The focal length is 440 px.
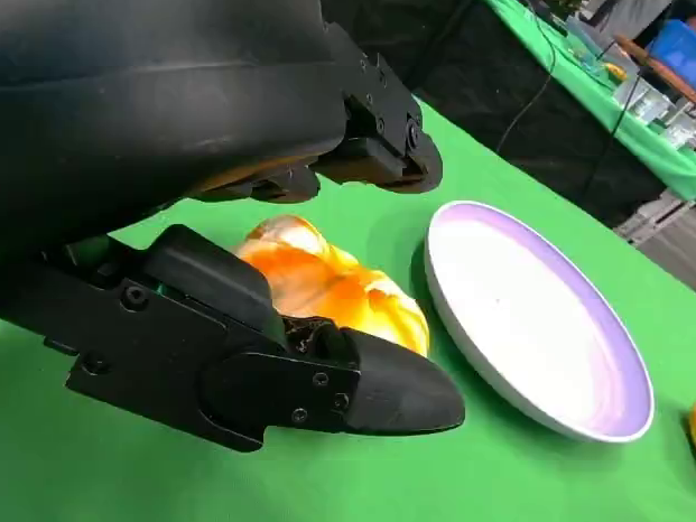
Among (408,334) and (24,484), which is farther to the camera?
(408,334)

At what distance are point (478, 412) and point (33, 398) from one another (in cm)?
20.5

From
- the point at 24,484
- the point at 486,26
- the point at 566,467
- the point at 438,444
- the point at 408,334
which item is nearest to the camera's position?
the point at 24,484

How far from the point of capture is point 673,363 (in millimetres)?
413

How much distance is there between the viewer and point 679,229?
350.8 centimetres

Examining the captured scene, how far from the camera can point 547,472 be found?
24.0 cm

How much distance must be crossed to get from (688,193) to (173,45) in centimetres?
115.3

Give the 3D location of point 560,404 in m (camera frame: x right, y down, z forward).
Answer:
(0.138, 0.094, 0.281)

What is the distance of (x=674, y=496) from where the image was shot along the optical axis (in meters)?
0.282

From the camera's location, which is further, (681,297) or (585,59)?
(585,59)

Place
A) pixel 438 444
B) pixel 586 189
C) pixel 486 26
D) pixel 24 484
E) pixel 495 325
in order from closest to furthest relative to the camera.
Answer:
pixel 24 484 → pixel 438 444 → pixel 495 325 → pixel 486 26 → pixel 586 189

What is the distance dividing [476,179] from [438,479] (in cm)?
34.1

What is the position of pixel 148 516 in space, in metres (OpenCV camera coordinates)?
(-0.064, 0.083, 0.141)

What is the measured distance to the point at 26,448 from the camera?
0.447ft

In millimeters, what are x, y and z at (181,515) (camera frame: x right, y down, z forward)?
(-55, 85, 145)

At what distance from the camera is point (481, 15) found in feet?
2.717

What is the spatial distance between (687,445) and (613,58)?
117.4 centimetres

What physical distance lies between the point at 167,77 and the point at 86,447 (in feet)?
0.442

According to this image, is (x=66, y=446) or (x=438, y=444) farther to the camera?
(x=438, y=444)

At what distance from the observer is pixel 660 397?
0.359 m

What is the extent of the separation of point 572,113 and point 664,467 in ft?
2.575

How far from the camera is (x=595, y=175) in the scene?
0.958 metres

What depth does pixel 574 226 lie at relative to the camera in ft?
1.733
